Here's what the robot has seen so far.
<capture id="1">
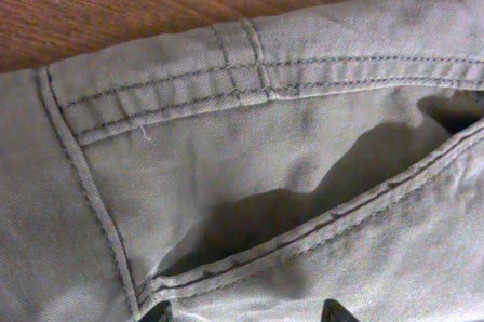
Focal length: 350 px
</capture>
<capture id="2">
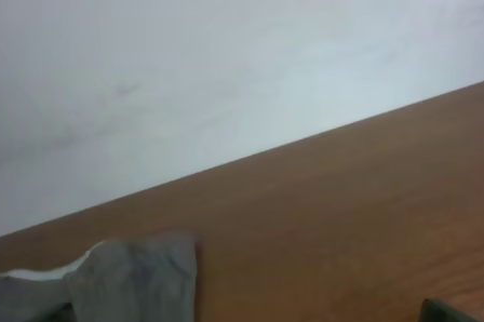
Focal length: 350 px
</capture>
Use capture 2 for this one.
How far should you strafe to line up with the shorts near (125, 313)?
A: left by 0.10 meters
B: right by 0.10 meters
A
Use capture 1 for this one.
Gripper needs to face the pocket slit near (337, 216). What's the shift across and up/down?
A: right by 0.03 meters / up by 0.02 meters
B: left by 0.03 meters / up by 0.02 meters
A
